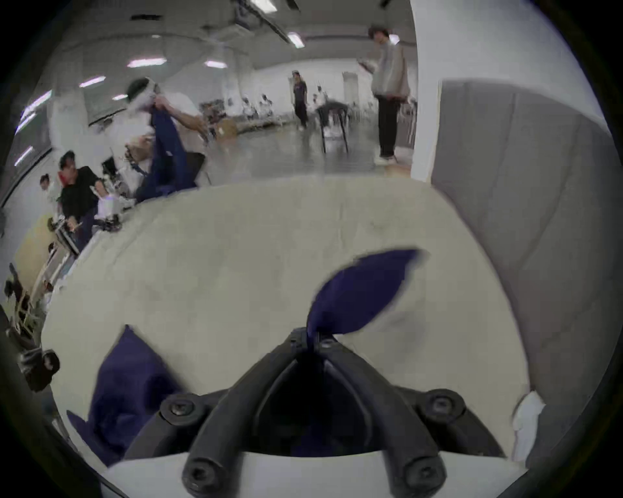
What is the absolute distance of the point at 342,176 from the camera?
60.6 centimetres

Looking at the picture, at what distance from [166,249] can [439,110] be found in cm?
87.9

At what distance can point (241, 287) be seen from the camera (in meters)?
0.286

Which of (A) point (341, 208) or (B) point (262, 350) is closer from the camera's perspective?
(B) point (262, 350)

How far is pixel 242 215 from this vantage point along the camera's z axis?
0.446 metres

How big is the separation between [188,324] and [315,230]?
0.297 m

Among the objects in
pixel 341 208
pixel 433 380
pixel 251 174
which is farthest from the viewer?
pixel 251 174

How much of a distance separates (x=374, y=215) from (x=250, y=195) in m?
0.365

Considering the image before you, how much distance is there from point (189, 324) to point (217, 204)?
0.392 metres

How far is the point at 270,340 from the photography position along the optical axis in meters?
0.223

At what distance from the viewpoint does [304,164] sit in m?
2.339

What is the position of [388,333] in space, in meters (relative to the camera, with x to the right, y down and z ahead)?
(0.104, 0.113, 0.220)

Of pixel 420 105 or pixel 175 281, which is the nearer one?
pixel 175 281

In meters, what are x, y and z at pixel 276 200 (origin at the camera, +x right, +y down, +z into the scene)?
(-0.096, -0.134, 0.492)

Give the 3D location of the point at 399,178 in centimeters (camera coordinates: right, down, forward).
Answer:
(32.3, -26.0, 59.4)

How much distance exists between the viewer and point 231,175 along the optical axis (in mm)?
2335

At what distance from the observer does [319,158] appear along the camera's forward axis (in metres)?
2.516

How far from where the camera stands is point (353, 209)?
43.8cm

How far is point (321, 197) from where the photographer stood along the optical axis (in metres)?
0.489

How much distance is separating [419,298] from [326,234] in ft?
0.700

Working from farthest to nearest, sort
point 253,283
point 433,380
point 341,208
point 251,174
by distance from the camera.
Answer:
point 251,174, point 341,208, point 253,283, point 433,380

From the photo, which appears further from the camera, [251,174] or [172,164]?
[251,174]

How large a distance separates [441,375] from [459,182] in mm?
463
